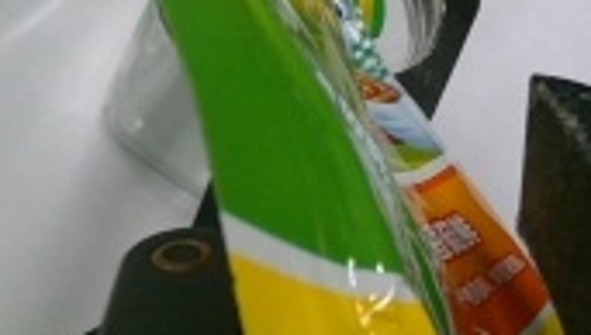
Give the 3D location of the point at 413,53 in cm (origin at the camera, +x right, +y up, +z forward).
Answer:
(3.1, 2.9, 19.1)

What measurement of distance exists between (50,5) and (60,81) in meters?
0.027

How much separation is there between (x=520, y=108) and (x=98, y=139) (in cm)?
17.4

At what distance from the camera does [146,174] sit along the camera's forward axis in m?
0.235

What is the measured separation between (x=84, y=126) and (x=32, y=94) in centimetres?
1.7

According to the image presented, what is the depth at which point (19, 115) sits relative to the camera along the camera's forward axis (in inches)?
8.88

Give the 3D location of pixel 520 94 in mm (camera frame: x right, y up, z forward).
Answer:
(96, 31, 313)

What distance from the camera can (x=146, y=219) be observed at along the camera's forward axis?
0.755 ft

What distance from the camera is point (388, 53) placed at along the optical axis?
0.194m

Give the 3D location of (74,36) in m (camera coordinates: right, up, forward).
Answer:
(-0.069, 0.042, 0.241)

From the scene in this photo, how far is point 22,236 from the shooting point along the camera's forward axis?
0.215 m

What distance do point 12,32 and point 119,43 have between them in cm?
3.2

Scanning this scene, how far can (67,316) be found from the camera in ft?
0.696

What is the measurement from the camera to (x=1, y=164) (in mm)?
219

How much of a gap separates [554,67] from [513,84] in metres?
0.029

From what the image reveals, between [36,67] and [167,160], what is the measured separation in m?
0.049

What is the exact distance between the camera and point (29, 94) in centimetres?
22.9

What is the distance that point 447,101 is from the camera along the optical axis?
29.5cm
